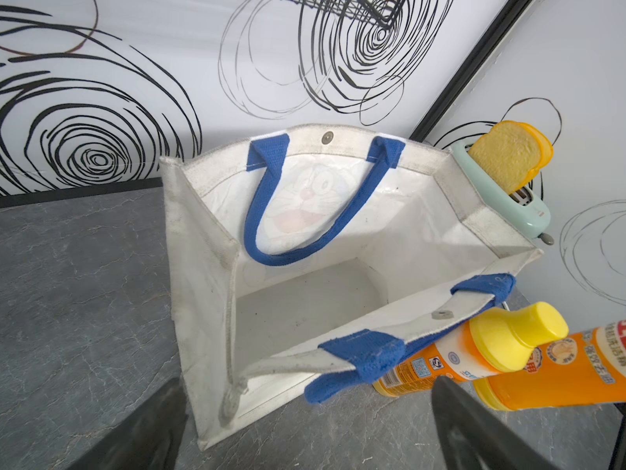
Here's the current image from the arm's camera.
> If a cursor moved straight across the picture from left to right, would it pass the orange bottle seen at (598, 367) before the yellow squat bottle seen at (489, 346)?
no
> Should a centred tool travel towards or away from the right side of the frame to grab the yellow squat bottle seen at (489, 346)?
towards
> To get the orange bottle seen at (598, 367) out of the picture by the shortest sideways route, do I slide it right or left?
right
